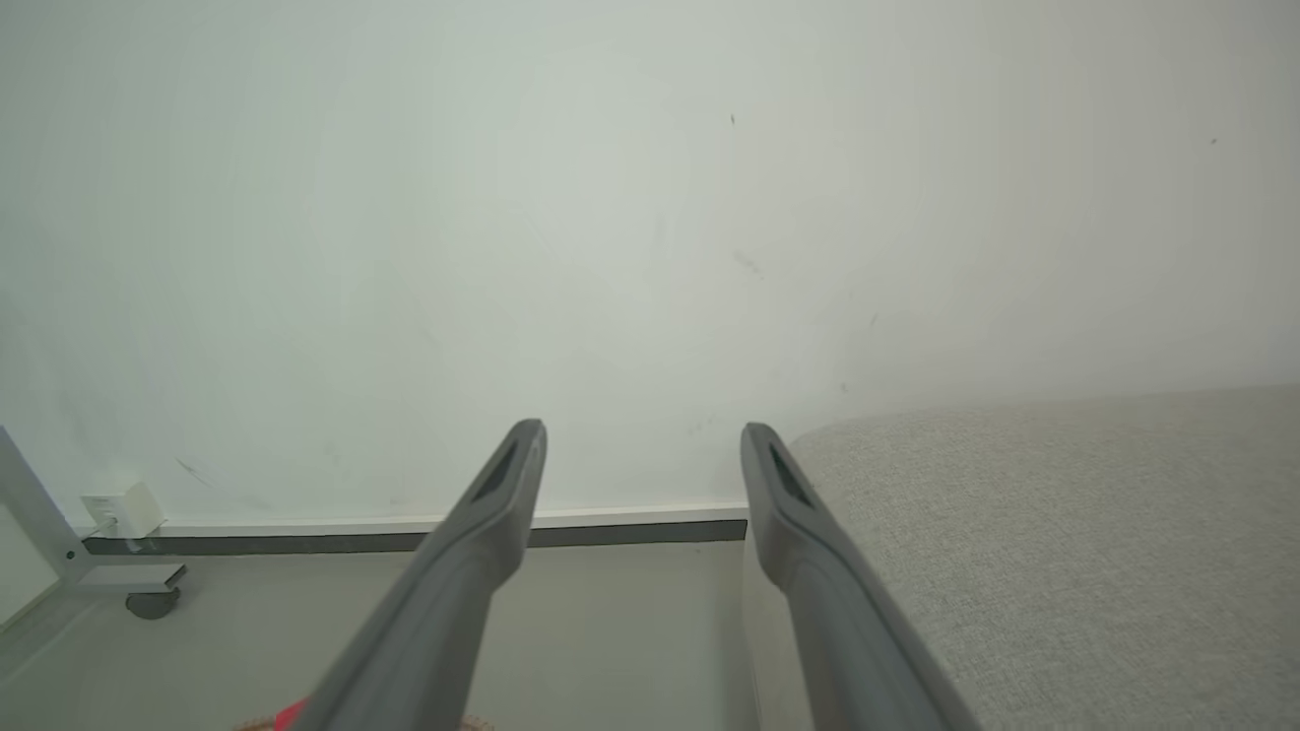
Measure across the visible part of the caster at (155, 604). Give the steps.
True span ≈ 6.9 cm
Endpoints: (128, 609), (177, 601)
Apparent span = sqrt((177 - 128)^2 + (609 - 601)^2) = 50 px
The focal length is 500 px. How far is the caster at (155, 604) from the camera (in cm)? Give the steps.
Depth = focal length * true span / apparent span = 500 * 6.9 / 50 = 69.0 cm
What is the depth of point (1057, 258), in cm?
58.5
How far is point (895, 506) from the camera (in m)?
0.330
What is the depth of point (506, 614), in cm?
71.2
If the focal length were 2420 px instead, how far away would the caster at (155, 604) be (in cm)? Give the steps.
Depth = focal length * true span / apparent span = 2420 * 6.9 / 50 = 334.0 cm
